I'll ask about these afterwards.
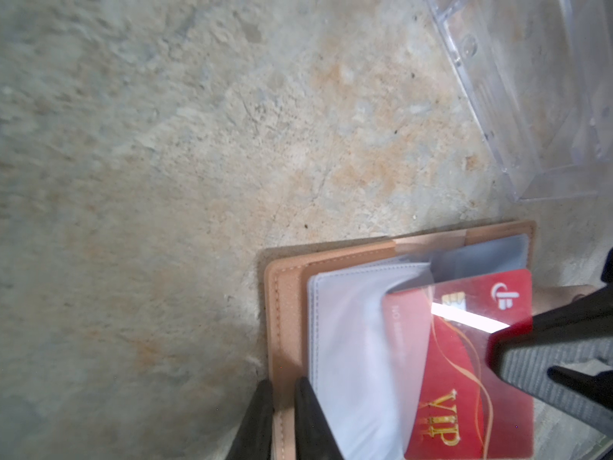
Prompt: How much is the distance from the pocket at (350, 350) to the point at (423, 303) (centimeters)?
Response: 4.0

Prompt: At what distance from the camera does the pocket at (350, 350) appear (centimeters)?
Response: 10.7

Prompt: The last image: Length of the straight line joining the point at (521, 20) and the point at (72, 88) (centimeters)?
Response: 18.3

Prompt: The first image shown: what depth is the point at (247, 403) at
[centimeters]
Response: 9.0

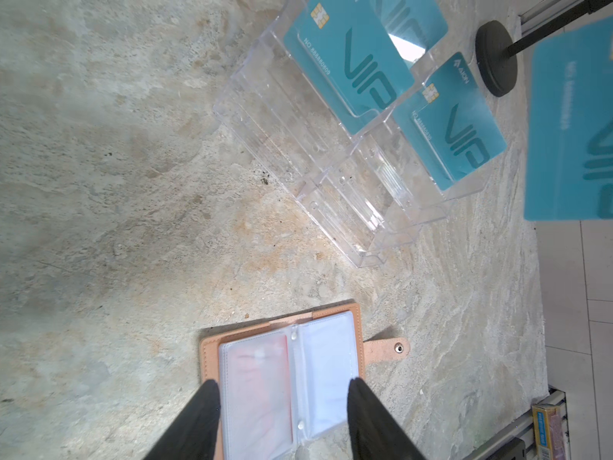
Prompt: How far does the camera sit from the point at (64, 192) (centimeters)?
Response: 14.9

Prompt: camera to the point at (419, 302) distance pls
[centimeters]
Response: 33.1

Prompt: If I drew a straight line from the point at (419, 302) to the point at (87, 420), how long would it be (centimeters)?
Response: 33.5

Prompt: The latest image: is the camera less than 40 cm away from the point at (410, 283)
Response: yes

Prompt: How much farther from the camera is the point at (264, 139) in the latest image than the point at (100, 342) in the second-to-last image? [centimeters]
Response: 16.5

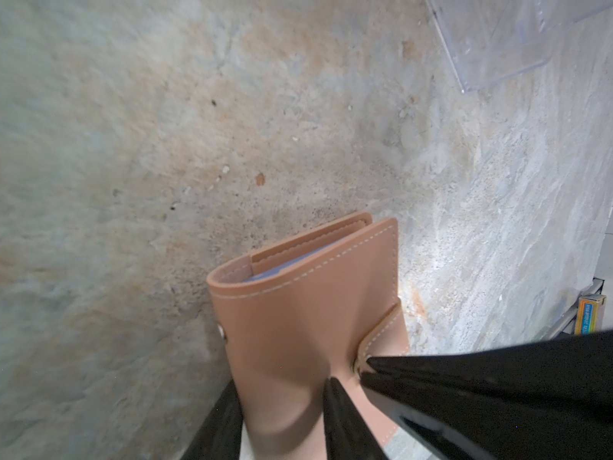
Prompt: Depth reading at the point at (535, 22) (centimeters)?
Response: 18.7

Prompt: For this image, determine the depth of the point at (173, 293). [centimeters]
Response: 7.3

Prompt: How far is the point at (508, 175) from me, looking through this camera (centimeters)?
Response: 20.4

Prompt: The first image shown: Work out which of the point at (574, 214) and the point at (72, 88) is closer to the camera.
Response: point at (72, 88)

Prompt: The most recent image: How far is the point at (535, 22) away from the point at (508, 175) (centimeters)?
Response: 8.9

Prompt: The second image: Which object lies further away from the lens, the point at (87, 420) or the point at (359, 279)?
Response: point at (359, 279)

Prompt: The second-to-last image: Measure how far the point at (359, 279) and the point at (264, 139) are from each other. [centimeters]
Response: 16.4

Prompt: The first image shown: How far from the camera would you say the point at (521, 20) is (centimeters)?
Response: 13.5

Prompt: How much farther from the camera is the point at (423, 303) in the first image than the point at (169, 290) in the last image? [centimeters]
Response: 4.7

